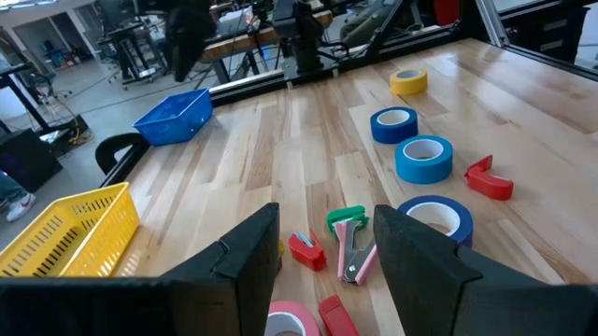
If you ran a tape measure from the lens to each object, which of the yellow tape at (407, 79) or the blue tape roll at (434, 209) would give the larger reading?
The yellow tape.
In a per-half count of items, which half's total, right or left, does the yellow tape not add to?
Left.
